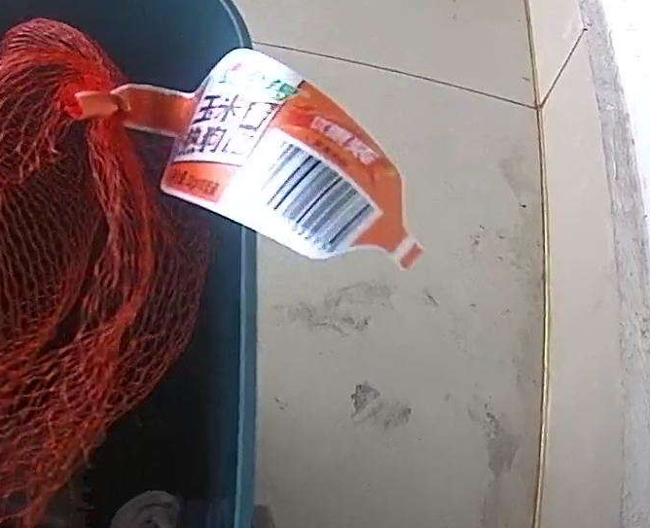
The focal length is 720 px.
Relative to the camera, point (432, 213) sits at a depth of 55.6 centimeters.
Relative to the camera, point (357, 364) sits at a depth of 47.6 centimeters.
Relative to the camera, point (540, 363) sits at a depth of 50.7 centimeters.
Relative to the camera, point (283, 271) sits at a depth of 50.3 centimeters.
Relative to the camera, point (552, 490) sits at a depth of 44.3 centimeters.
Relative to the camera, point (492, 202) sits at a depth of 57.6 centimeters.
distance from point (492, 202) to point (357, 364) is roughly 19.1 centimeters
